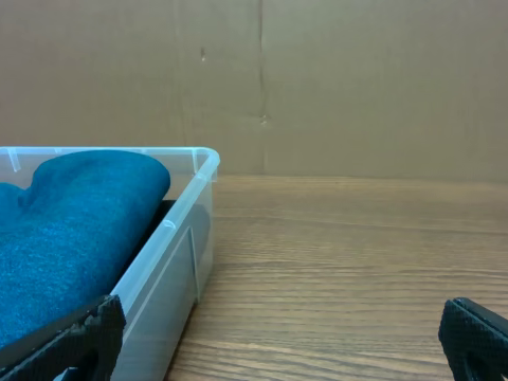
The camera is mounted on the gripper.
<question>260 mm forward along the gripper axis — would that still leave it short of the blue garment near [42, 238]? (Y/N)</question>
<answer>N.</answer>
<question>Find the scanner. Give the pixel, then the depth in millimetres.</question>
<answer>I can't find the scanner in this picture.</answer>
